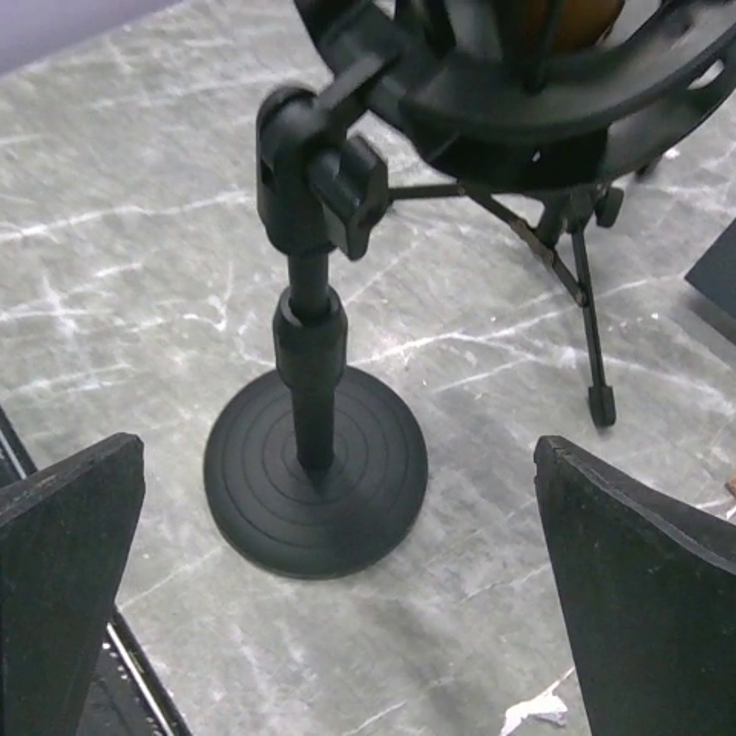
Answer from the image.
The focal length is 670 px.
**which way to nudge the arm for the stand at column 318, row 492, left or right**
Confirmed: left.

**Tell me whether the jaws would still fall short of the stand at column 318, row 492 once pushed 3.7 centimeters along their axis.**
yes

